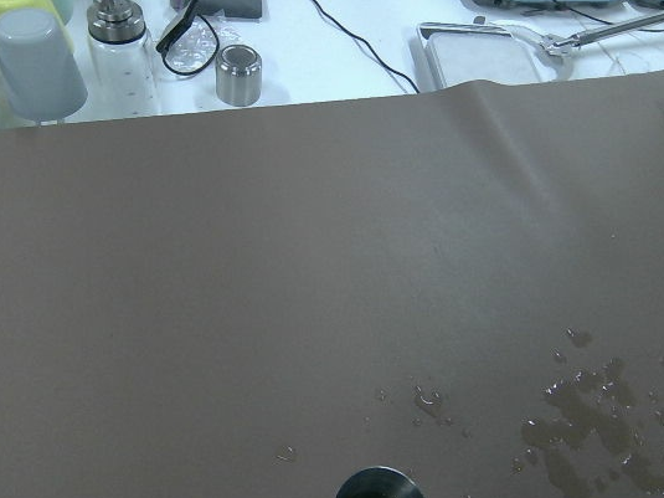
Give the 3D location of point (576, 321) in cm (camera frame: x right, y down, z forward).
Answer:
(20.0, 5.9, 47.9)

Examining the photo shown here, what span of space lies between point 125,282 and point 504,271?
0.311m

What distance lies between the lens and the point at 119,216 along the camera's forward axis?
47.0cm

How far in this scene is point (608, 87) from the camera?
67.6 cm

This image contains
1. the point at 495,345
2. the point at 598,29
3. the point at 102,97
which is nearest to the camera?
the point at 495,345

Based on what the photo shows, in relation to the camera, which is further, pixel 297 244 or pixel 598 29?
pixel 598 29

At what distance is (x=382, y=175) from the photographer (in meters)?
0.542

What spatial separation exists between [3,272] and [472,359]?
0.360 metres

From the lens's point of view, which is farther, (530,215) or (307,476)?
(530,215)

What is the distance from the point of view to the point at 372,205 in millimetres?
518

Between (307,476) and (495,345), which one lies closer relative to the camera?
(307,476)

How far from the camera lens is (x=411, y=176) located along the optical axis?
1.792 ft

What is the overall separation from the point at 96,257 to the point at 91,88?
0.241 meters

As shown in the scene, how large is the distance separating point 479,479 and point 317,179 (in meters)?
0.282

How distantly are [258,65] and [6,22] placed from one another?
10.91 inches

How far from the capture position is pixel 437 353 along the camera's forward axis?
441mm

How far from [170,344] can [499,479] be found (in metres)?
0.247

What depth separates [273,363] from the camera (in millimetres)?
416

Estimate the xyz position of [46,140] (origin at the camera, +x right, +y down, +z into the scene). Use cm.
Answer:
(-25.2, -9.6, 50.4)

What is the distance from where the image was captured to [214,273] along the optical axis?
0.452m

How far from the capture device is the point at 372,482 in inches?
10.66

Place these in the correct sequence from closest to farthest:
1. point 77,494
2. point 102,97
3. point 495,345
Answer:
point 77,494
point 495,345
point 102,97

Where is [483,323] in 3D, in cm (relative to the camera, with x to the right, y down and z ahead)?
(12.1, 5.9, 46.4)
